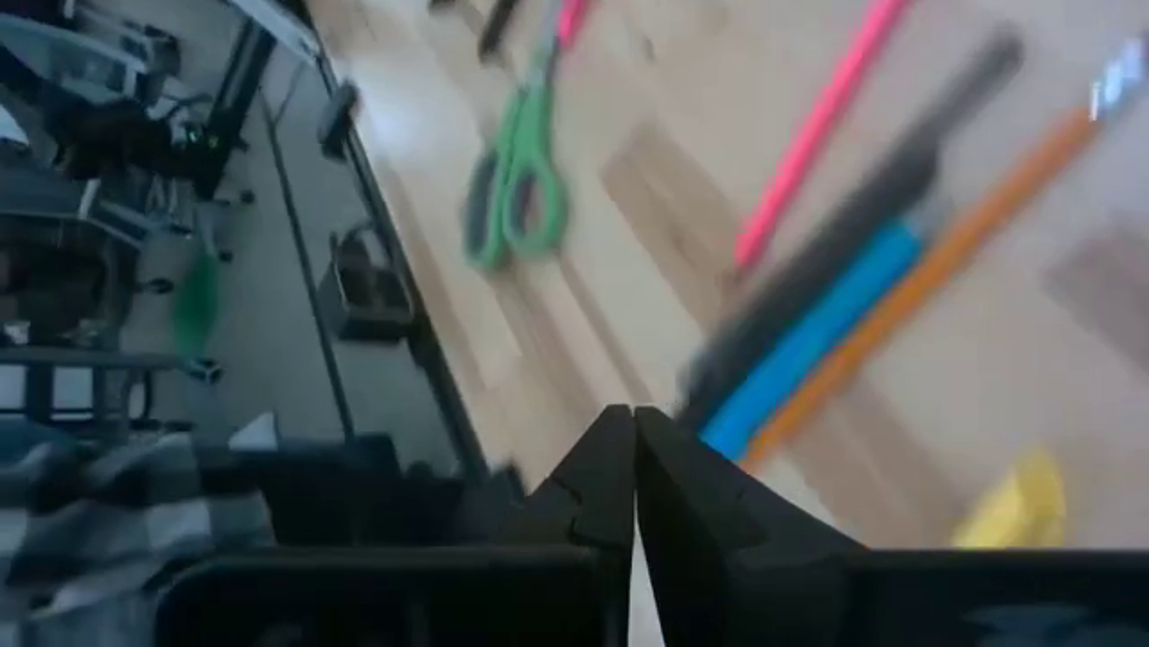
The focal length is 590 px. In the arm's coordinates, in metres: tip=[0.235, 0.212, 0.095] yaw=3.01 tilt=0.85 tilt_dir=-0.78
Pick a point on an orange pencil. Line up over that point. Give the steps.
Orange pencil: at (1063, 144)
Spot straight below the gripper: (844, 413)
Offset right in the image ~ 0.062 m
Offset up in the image ~ 0.076 m
Image right, in the arm's axes = (cos(yaw), sin(yaw)) = (cos(3.01), sin(3.01)) = (-0.991, 0.131)
Image up, in the arm's axes = (-sin(yaw), cos(yaw)) = (-0.131, -0.991)
Move = offset right * image right + offset up * image up = 0.062 * (-0.991, 0.131) + 0.076 * (-0.131, -0.991) = (-0.071, -0.067) m
New position = tip + move = (0.235, 0.212) + (-0.071, -0.067) = (0.164, 0.145) m
Length of the move = sqrt((-0.071)**2 + (-0.067)**2) = 0.098 m
Already lined up (within 0.02 m)? 0.098 >= 0.02, so no
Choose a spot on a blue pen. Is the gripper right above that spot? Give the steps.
Blue pen: at (891, 252)
Spot straight below the gripper: (844, 413)
Offset right in the image ~ 0.020 m
Offset up in the image ~ 0.050 m
Image right, in the arm's axes = (cos(yaw), sin(yaw)) = (cos(3.01), sin(3.01)) = (-0.991, 0.131)
Image up, in the arm's axes = (-sin(yaw), cos(yaw)) = (-0.131, -0.991)
Move = offset right * image right + offset up * image up = 0.020 * (-0.991, 0.131) + 0.050 * (-0.131, -0.991) = (-0.026, -0.047) m
New position = tip + move = (0.235, 0.212) + (-0.026, -0.047) = (0.209, 0.165) m
Length of the move = sqrt((-0.026)**2 + (-0.047)**2) = 0.054 m
Lined up (within 0.02 m)? 0.054 >= 0.02, so no
